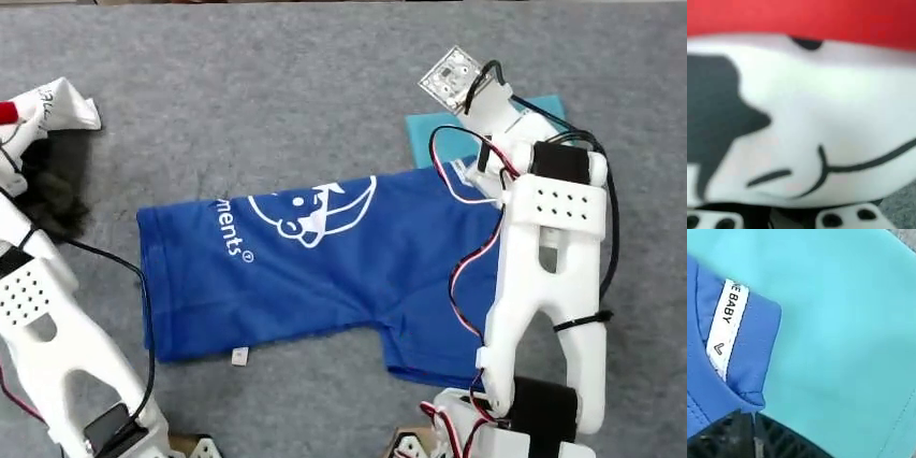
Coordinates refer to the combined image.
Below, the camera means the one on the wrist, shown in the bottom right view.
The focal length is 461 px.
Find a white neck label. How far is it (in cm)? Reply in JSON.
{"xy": [725, 325], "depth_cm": 18.7}
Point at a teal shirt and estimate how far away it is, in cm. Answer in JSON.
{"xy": [842, 330], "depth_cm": 23.7}
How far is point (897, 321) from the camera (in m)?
0.24
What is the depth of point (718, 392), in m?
0.19
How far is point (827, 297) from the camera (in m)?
0.23
